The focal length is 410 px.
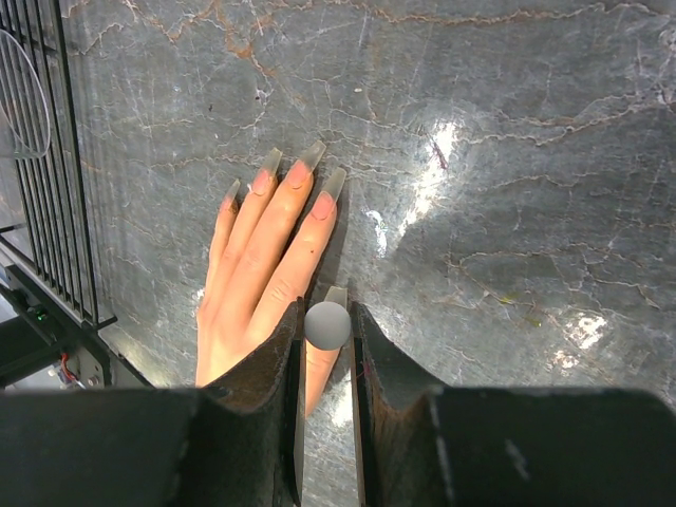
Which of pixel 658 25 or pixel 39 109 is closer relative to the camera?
pixel 658 25

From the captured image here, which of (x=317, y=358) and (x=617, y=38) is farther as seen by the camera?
(x=317, y=358)

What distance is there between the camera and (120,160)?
0.268 m

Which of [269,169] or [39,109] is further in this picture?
[39,109]

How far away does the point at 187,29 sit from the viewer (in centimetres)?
19.5

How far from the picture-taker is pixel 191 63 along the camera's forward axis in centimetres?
20.1

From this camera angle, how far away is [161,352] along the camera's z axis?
1.091 ft

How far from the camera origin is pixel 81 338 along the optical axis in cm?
41.0

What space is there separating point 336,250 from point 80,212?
226mm

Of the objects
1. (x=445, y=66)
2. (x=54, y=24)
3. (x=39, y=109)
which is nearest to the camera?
(x=445, y=66)

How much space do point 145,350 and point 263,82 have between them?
0.265 m

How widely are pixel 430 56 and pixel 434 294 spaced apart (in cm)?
8.8

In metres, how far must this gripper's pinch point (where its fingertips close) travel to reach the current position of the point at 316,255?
0.036

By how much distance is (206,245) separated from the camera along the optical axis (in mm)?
245

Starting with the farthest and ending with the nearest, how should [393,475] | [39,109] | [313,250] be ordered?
[39,109] → [313,250] → [393,475]

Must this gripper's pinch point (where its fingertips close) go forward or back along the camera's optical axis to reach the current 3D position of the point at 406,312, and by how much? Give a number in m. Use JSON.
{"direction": "forward", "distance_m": 0.029}

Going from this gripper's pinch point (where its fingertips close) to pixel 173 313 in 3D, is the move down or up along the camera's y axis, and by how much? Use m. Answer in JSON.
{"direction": "down", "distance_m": 0.022}

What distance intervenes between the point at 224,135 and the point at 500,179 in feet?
0.439

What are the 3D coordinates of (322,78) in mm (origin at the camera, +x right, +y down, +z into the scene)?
(-5, -69, 162)

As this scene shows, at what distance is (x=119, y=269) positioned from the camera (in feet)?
1.064

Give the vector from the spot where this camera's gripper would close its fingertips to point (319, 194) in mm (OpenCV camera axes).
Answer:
(-5, -46, 24)

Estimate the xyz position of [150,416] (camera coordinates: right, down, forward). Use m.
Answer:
(-0.015, 0.013, 0.034)

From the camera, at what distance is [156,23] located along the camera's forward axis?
206 millimetres

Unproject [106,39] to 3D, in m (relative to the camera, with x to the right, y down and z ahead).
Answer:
(-0.131, -0.123, 0.234)

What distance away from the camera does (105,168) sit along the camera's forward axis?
0.283 metres

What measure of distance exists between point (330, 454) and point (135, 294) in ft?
0.635

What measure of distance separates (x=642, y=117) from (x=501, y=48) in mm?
44
